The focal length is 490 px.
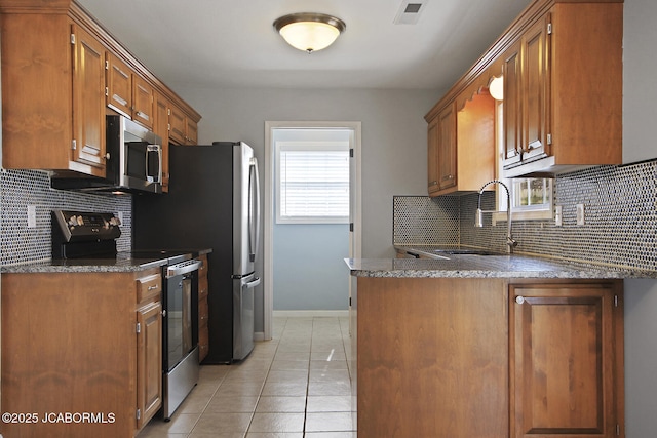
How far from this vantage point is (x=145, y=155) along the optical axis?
3199 millimetres

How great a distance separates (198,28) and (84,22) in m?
0.96

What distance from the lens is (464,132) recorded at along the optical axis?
12.7 ft

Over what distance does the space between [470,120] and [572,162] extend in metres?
1.71

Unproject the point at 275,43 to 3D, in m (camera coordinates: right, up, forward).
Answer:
(-0.39, 1.31, 3.65)

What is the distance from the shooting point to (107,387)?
2361mm

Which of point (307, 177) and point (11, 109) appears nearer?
point (11, 109)

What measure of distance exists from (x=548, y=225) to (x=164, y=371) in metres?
2.42

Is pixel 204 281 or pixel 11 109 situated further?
pixel 204 281

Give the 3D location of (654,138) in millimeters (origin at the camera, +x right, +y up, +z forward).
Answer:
(1337, 329, 2010)

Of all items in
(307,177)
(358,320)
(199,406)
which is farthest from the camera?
(307,177)

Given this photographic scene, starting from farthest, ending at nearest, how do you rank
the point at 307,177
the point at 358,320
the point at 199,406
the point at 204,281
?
the point at 307,177 > the point at 204,281 > the point at 199,406 > the point at 358,320

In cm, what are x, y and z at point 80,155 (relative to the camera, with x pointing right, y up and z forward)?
(-126, 32, 249)

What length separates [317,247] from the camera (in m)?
5.99

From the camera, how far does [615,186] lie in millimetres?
2299

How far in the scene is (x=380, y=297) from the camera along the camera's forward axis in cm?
214

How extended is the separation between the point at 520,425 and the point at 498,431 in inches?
3.9

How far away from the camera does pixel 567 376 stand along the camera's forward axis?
214 cm

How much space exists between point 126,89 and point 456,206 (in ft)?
10.5

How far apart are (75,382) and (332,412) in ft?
4.59

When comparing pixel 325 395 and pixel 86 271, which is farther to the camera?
pixel 325 395

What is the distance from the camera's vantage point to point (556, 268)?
216 centimetres

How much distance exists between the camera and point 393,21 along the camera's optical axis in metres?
3.22
